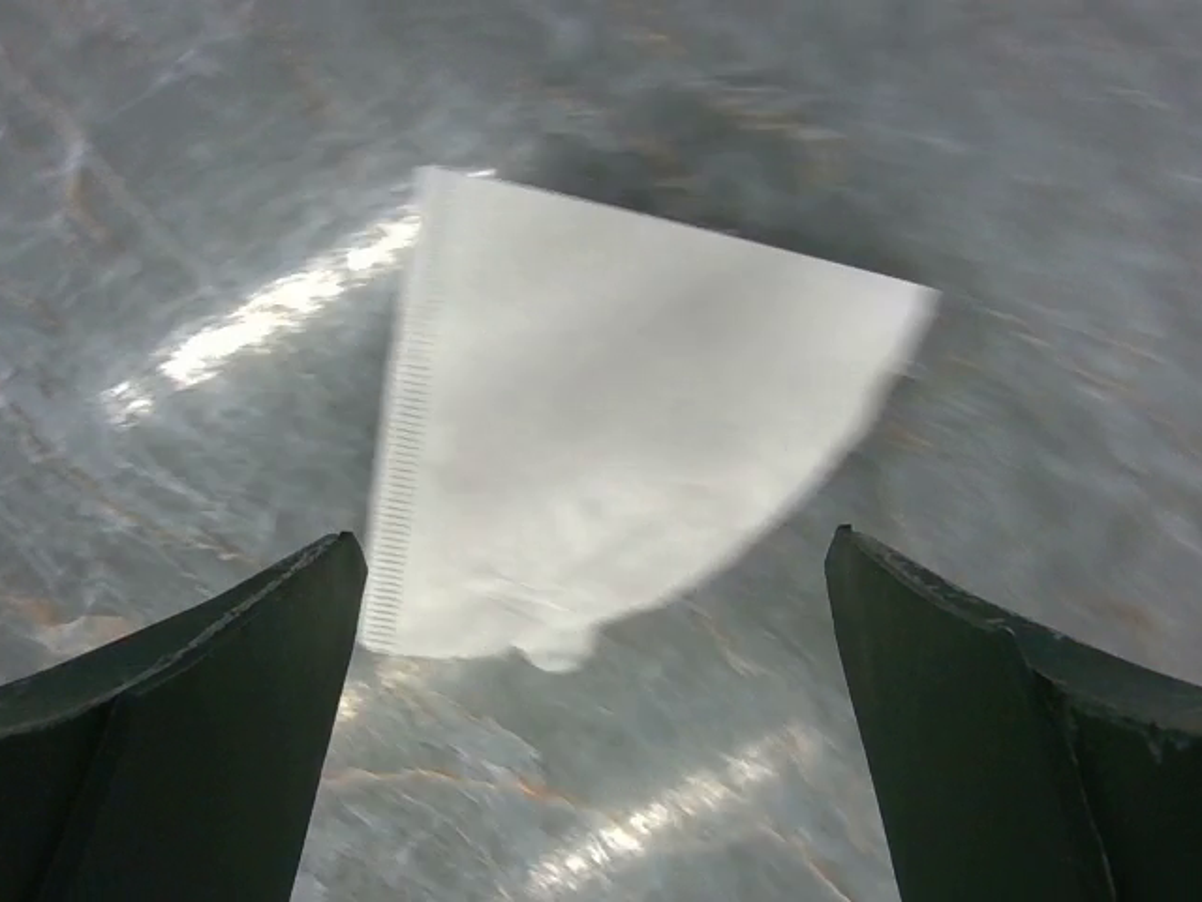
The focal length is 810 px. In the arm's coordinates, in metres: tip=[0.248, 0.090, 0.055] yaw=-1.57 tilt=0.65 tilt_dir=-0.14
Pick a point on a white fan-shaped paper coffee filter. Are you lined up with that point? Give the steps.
White fan-shaped paper coffee filter: at (624, 433)
Going straight down, the gripper lands at: (575, 483)
Gap right in the picture ≈ 0.012 m
Gap up in the picture ≈ 0.013 m
Picture right, in the arm's axes = (cos(yaw), sin(yaw)) = (cos(-1.57), sin(-1.57)) = (0.001, -1.000)
Picture up, in the arm's axes = (-sin(yaw), cos(yaw)) = (1.000, 0.001)
Move = gap right × picture right + gap up × picture up = 0.012 × (0.001, -1.000) + 0.013 × (1.000, 0.001) = (0.013, -0.012) m
New position = tip + move = (0.248, 0.090) + (0.013, -0.012) = (0.261, 0.078) m
Distance to move = √(0.013² + (-0.012)²) = 0.018 m
Lined up (within 0.02 m)? 0.018 < 0.02, so yes
